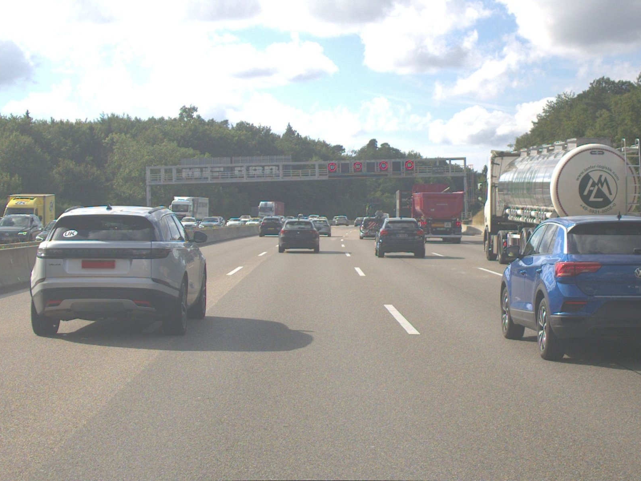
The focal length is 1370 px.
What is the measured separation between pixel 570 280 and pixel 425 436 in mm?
4104

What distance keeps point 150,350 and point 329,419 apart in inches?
216

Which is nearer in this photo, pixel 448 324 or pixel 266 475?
pixel 266 475

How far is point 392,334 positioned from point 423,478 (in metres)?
9.71

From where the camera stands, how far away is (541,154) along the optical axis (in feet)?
145

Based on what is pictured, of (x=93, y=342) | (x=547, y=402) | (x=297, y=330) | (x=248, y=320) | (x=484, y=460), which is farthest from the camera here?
(x=248, y=320)

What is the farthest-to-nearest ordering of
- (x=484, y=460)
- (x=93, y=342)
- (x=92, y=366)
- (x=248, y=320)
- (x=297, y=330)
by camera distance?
(x=248, y=320)
(x=297, y=330)
(x=93, y=342)
(x=92, y=366)
(x=484, y=460)

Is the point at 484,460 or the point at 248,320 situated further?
the point at 248,320

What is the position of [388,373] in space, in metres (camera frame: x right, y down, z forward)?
(0.67, 1.30, 13.52)

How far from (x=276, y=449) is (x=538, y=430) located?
2076mm

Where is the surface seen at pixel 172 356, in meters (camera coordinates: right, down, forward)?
(-1.62, 1.26, 15.02)

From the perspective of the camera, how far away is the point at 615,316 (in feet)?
41.8

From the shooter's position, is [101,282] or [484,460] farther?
[101,282]

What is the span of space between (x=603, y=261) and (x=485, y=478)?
17.1 ft

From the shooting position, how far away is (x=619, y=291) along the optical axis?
12.7m

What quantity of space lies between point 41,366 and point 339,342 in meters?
4.23

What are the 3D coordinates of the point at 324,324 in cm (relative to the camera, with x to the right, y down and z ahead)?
(6, 118, 1939)

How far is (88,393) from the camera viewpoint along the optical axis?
38.8ft

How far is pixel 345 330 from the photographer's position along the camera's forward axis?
18.6m

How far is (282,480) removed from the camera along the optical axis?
799 centimetres

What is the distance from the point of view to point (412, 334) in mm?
17888

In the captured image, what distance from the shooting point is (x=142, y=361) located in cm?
1444

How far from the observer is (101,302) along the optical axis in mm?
15053
